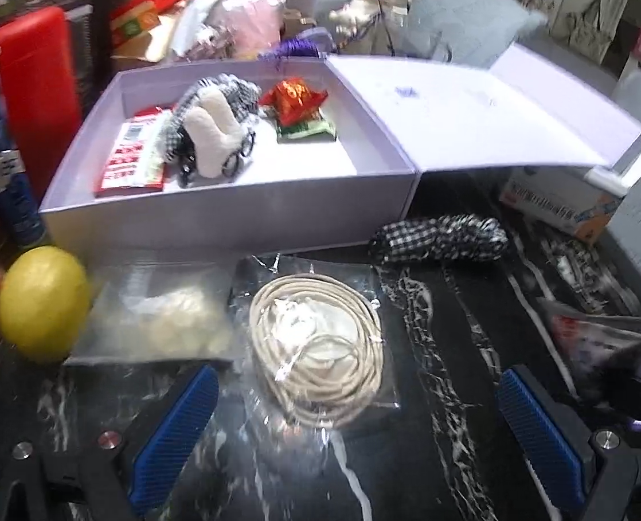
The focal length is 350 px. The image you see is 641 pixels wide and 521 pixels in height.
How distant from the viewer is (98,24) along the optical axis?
9.36 inches

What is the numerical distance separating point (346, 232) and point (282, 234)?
41 millimetres

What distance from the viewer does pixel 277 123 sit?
315 mm

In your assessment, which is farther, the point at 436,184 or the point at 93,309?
the point at 436,184

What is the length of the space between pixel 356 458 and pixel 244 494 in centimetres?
5.5

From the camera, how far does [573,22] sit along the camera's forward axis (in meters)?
1.452

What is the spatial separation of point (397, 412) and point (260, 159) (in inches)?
8.63

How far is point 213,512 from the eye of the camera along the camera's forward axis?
0.119m

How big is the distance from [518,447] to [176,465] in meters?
0.169

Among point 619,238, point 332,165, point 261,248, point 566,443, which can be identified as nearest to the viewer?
point 566,443

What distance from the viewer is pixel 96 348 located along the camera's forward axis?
0.142 meters

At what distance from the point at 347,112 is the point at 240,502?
293 mm

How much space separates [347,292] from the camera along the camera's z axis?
7.07 inches

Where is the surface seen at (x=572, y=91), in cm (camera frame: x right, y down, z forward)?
(26.9, -18.8, 27.7)

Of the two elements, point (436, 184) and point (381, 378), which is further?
point (436, 184)

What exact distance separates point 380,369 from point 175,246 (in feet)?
0.426

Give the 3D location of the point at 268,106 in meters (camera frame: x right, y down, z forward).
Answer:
(-0.056, -0.158, 0.337)

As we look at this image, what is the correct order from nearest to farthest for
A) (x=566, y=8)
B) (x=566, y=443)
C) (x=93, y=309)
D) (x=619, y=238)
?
(x=566, y=443) < (x=93, y=309) < (x=619, y=238) < (x=566, y=8)

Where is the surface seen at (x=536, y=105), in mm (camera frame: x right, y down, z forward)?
(237, -176, 311)

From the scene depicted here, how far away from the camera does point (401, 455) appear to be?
146 millimetres

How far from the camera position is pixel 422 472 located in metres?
0.141

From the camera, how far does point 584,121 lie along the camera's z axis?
266mm

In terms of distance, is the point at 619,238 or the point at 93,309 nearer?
the point at 93,309
